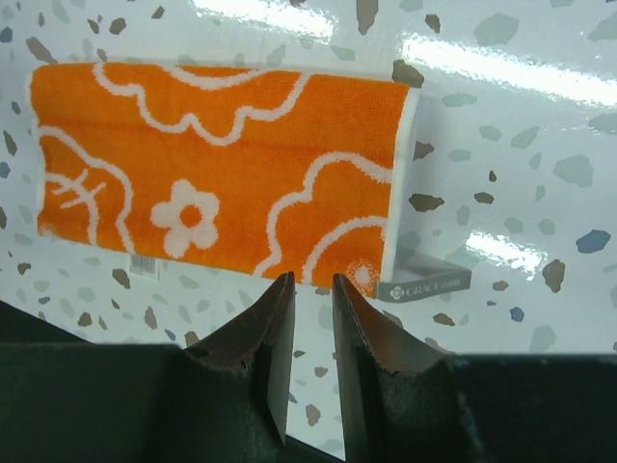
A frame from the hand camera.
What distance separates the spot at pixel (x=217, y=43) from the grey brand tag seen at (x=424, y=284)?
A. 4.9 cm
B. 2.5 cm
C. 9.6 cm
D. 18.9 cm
D.
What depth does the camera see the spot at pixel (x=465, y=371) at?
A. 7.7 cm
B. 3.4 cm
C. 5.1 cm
B.
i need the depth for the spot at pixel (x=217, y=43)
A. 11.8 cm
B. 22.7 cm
B.
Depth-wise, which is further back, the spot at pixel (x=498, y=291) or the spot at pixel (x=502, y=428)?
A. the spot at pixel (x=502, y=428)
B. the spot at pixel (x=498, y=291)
B.
